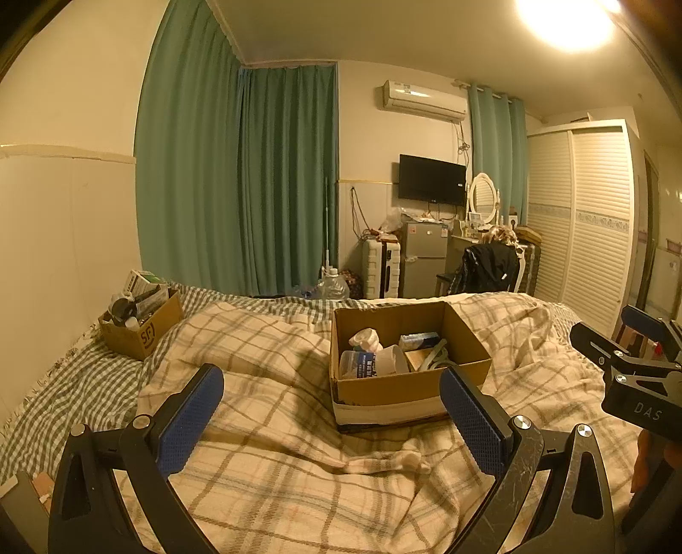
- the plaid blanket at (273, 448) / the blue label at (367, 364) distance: 20.3 cm
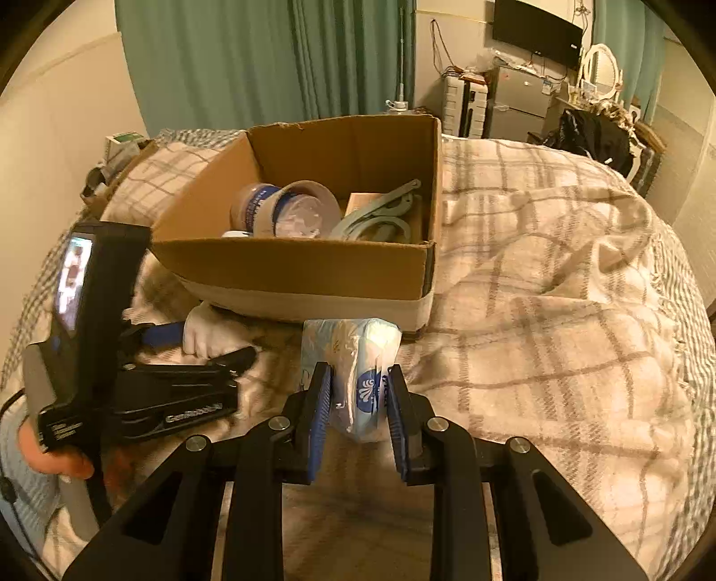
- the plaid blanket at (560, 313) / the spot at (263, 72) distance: 194.5 cm
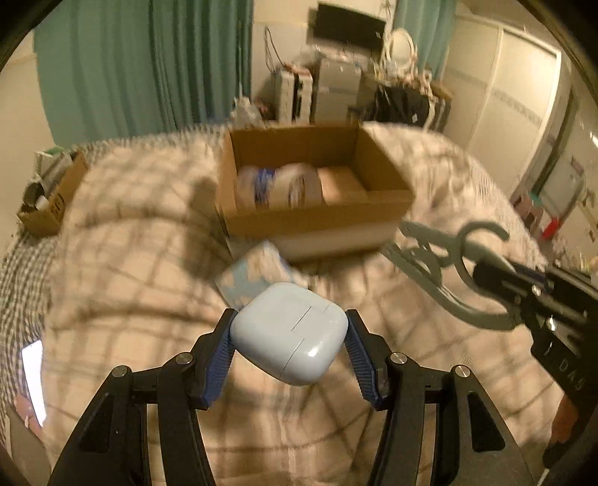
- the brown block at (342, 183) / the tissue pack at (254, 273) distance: 21.0 cm
